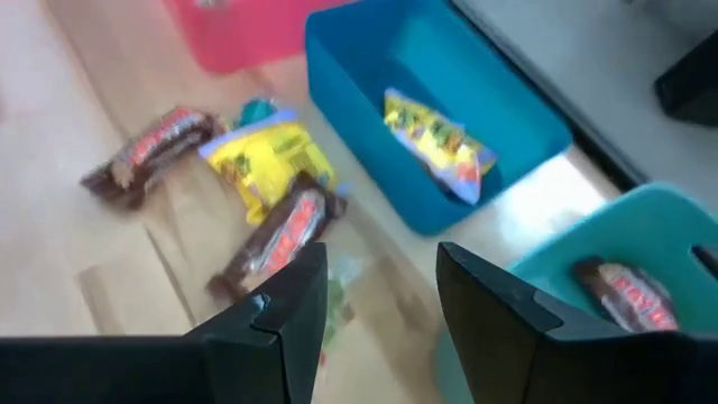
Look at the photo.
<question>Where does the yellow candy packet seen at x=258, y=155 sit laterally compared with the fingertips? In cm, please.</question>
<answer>Probably 8.1cm to the left.</answer>
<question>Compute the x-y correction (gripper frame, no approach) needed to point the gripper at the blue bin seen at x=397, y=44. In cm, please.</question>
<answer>Go 2.7cm to the right and 7.2cm up.</answer>
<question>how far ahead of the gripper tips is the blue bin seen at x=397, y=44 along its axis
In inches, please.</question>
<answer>Something like 10.9in.</answer>
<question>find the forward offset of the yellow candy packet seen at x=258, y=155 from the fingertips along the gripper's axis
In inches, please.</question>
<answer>I'd say 6.3in.</answer>
